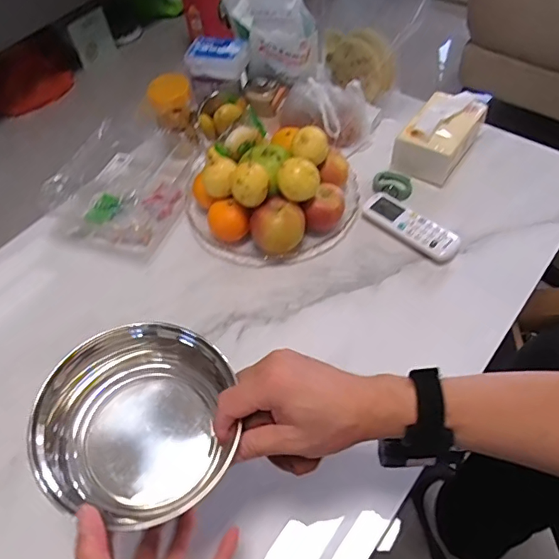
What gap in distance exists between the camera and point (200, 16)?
1504 mm

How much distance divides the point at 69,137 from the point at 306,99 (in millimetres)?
1171

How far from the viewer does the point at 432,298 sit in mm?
652

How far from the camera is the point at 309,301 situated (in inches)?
25.27

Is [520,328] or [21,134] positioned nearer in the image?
[520,328]

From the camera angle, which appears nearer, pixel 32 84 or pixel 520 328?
pixel 520 328

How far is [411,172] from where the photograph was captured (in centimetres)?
76.2

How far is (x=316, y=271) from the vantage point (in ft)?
2.197

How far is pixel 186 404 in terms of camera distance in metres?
0.463

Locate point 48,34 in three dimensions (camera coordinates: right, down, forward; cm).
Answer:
(-78.4, -83.1, 167.9)

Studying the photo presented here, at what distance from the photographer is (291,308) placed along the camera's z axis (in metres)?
0.638

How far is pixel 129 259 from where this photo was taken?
69.7 centimetres

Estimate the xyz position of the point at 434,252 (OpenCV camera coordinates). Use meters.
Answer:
(0.207, -0.036, 0.659)

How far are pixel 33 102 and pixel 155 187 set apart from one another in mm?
1093

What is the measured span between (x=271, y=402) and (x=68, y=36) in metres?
1.692

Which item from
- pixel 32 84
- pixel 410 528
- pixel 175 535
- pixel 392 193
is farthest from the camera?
pixel 32 84

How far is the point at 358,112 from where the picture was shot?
2.589 feet

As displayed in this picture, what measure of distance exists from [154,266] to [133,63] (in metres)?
1.360

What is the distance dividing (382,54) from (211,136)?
11.92 inches

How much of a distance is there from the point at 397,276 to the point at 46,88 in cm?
144.0

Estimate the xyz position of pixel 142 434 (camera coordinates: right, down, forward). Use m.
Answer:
(-0.123, 0.139, 0.443)

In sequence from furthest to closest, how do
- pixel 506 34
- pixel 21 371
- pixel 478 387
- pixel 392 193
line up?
pixel 506 34 → pixel 392 193 → pixel 21 371 → pixel 478 387

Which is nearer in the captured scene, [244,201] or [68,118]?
[244,201]
